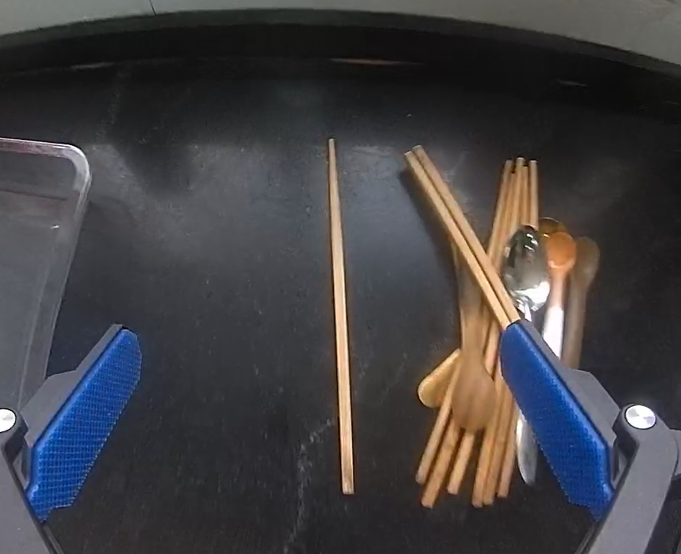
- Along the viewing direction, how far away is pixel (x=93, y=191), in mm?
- Approx. 289 millimeters
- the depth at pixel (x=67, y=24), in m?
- Approx. 0.261 meters
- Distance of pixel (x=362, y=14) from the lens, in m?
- Approx. 0.279 meters
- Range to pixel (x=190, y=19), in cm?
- Approx. 27.5 centimeters
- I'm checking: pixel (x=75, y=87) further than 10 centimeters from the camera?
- Yes
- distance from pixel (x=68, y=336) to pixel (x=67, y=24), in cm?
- Approx. 24.2 centimeters
